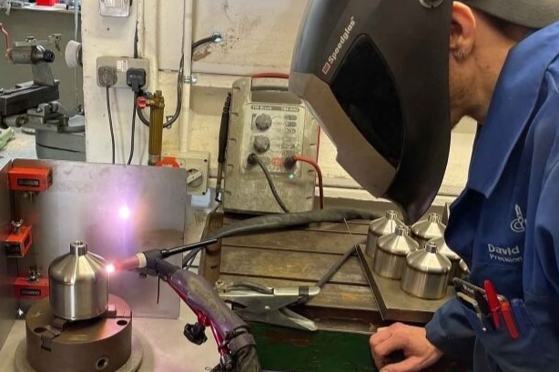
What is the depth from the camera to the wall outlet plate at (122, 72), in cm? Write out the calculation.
Edges: (96, 69), (150, 71)
Real size across the view ≈ 15.4 cm
Size in the image = √((150 - 96)² + (71 - 69)²) = 54 px
Focal length ≈ 580 px
Depth = focal length · real size / size in the image = 580 · 15.4 / 54 = 165.4 cm
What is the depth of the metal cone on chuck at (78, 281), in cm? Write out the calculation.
Edges: (78, 240), (78, 321)
Real size across the view ≈ 13.7 cm
Size in the image = 321 - 240 = 81 px
Depth = focal length · real size / size in the image = 580 · 13.7 / 81 = 98.1 cm
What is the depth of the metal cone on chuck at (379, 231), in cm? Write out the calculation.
Edges: (399, 214), (364, 251)
Real size across the view ≈ 10.6 cm
Size in the image = √((399 - 364)² + (251 - 214)²) = 51 px
Depth = focal length · real size / size in the image = 580 · 10.6 / 51 = 120.5 cm
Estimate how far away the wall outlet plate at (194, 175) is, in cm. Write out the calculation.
Edges: (162, 156), (209, 156)
Real size across the view ≈ 13.9 cm
Size in the image = 209 - 162 = 47 px
Depth = focal length · real size / size in the image = 580 · 13.9 / 47 = 171.5 cm
